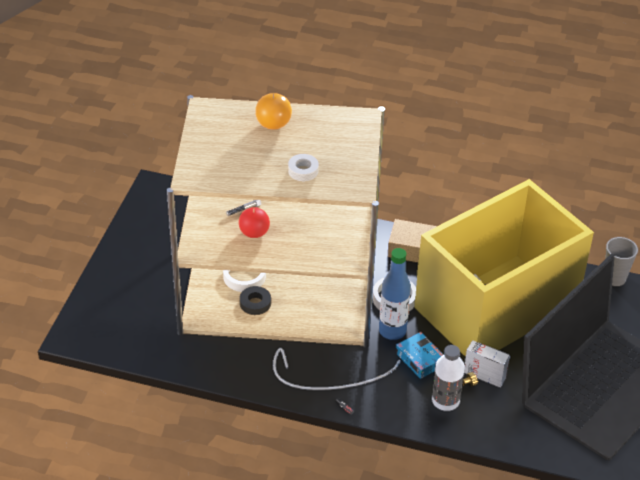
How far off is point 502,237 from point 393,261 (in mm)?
346

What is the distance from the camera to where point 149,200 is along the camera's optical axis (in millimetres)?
3356

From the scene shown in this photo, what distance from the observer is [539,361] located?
2.896 metres

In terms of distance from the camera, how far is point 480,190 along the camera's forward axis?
174.50 inches

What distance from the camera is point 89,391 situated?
151.04 inches

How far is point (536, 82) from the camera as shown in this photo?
15.813 feet

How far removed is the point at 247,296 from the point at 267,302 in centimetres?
4.7

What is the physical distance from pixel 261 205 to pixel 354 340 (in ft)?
1.137

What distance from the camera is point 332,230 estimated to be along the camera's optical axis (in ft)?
9.813

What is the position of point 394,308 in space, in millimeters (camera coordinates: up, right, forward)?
(-143, 155, 2994)

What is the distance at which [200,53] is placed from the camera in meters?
4.897

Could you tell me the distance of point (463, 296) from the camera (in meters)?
2.937

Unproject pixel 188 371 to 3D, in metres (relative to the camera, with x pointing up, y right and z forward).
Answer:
(-0.273, -0.273, 2.989)

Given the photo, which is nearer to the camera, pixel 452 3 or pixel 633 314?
pixel 633 314

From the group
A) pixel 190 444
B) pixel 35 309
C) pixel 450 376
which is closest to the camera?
pixel 450 376

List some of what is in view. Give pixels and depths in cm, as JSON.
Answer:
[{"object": "laptop", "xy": [585, 368], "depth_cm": 299.9}]

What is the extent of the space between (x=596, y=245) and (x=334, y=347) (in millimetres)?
1474

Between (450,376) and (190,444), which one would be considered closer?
(450,376)
